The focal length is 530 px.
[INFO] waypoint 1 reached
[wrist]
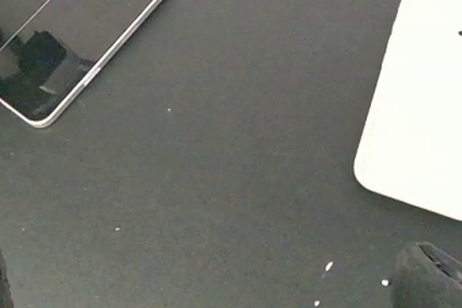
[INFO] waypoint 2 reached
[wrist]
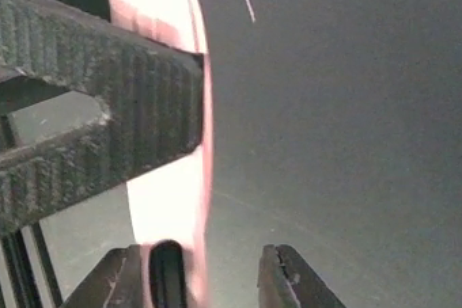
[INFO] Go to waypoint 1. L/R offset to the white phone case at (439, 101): right 15.0 centimeters
